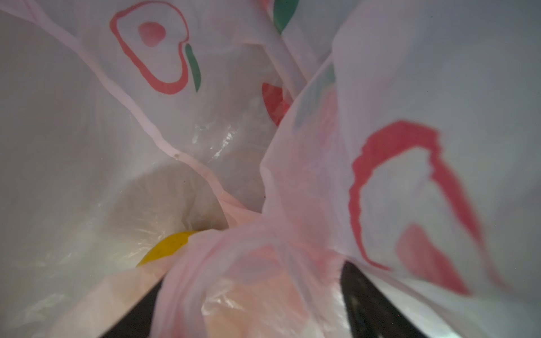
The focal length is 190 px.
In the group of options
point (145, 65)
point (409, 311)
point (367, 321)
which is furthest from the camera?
point (145, 65)

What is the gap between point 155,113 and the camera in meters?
0.13

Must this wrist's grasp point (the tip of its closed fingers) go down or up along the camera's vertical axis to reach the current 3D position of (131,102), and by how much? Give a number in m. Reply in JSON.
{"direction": "up", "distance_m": 0.091}

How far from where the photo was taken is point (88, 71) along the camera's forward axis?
13.3 centimetres

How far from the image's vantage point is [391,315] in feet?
0.20

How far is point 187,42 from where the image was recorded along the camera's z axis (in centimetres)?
10.5

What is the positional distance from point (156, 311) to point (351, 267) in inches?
3.16

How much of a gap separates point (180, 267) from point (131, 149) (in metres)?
0.10

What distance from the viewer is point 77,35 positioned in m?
0.12

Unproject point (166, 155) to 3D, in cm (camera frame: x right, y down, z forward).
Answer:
(-7.3, -0.6, 14.2)

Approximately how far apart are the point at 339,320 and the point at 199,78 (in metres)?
0.14

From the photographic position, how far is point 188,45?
0.346 feet

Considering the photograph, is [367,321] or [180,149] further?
[180,149]

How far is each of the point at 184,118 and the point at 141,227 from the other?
0.12 m

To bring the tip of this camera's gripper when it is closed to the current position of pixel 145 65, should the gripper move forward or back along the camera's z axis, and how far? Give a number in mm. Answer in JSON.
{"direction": "forward", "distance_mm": 24}

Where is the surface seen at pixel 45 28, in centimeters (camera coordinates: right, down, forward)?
(-15.1, -8.7, 13.0)

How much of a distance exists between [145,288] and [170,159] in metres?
0.08

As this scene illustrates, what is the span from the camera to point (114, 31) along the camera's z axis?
115mm

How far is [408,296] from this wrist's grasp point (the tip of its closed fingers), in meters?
0.08

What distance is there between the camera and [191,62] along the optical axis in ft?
0.36

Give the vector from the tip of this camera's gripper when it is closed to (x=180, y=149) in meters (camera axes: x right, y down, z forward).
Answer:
(-0.060, -0.060, 0.043)

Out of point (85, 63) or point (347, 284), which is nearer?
point (347, 284)

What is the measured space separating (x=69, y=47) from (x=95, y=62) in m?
0.02

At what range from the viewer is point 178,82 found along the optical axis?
0.383ft

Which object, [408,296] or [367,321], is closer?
[367,321]

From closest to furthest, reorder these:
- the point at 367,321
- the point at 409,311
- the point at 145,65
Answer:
the point at 367,321 → the point at 409,311 → the point at 145,65

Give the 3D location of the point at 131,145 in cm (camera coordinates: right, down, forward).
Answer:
(-10.4, -1.3, 14.8)
